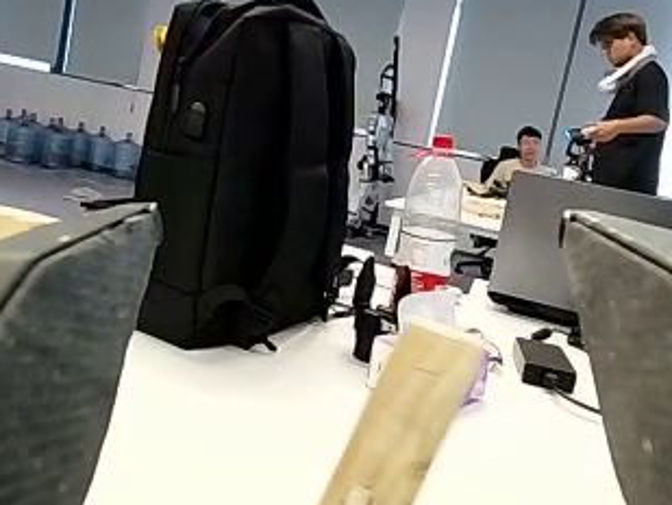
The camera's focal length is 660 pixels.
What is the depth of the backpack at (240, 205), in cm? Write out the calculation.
Physical size ~ 41.4 cm
Edge pixels: (228, 344), (258, 2)
Size in pixels = sqrt((258 - 228)**2 + (344 - 2)**2) = 343 px
Distance from the camera = focal length * physical size / size in pixels = 660 * 41.4 / 343 = 79.7 cm
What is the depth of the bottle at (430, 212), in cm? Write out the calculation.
Physical size ~ 7.8 cm
Edge pixels: (406, 209), (460, 217)
Size in pixels = sqrt((460 - 406)**2 + (217 - 209)**2) = 55 px
Distance from the camera = focal length * physical size / size in pixels = 660 * 7.8 / 55 = 93.6 cm
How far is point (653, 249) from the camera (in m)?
0.07
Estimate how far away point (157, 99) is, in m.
0.77
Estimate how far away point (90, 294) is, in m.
0.08
